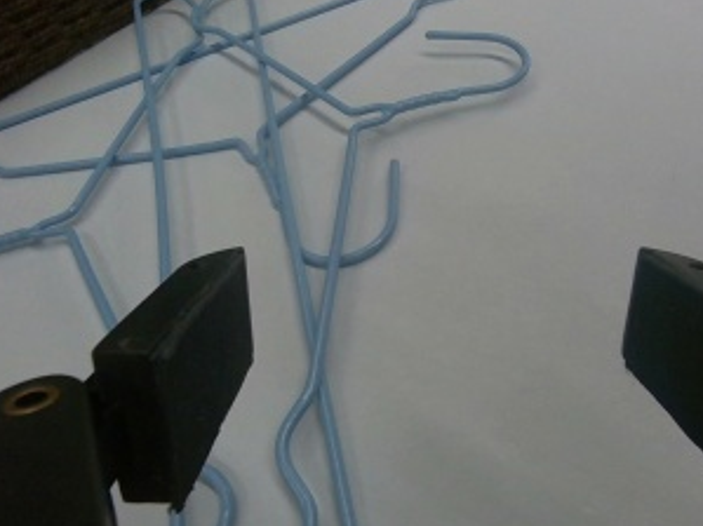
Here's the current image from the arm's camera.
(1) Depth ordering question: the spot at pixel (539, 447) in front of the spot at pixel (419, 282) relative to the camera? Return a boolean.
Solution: true
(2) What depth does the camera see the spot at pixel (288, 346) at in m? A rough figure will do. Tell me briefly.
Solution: About 0.19 meters.
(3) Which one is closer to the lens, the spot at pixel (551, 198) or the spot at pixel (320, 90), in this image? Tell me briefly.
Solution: The spot at pixel (551, 198) sits closer.
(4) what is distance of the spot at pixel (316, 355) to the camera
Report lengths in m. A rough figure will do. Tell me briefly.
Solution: Depth: 0.18 meters.
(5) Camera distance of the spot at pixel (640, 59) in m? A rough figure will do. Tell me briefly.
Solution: 0.25 meters or so.
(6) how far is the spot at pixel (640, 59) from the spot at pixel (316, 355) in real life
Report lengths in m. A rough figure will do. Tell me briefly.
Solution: About 0.23 meters apart.
